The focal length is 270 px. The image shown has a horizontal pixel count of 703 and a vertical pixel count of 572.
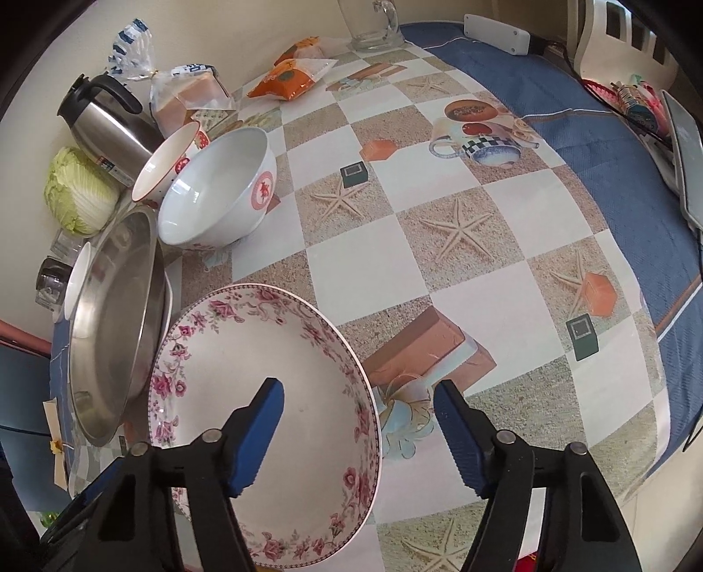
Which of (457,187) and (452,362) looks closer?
(452,362)

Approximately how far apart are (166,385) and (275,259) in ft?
0.43

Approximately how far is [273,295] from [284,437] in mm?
85

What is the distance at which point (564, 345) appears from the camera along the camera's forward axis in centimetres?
12.1

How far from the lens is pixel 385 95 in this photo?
217 mm

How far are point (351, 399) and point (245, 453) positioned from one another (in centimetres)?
7.0

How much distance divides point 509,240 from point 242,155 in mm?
218

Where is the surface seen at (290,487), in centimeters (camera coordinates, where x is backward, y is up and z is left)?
(-13.6, -10.8, 4.0)

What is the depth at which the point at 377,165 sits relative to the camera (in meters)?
0.19

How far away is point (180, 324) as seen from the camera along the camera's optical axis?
0.540ft

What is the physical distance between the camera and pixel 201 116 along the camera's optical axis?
0.904 ft

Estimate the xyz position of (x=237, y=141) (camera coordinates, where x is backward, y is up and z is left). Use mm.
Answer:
(-182, 145, 102)

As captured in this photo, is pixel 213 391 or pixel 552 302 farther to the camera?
pixel 213 391

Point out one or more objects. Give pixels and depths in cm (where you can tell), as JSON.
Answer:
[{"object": "red-rimmed bowl", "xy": [169, 162], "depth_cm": 24.4}, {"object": "cabbage", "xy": [79, 198]}, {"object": "white power strip", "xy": [496, 26]}, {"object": "red emblem", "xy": [263, 191], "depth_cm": 16.0}, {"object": "glass mug", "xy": [374, 22]}, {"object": "steel jug", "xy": [105, 128]}]

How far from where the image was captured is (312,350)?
151mm

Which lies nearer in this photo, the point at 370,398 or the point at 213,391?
the point at 370,398

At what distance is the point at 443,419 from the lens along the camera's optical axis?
0.323 ft

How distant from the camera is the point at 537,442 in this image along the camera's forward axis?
112mm
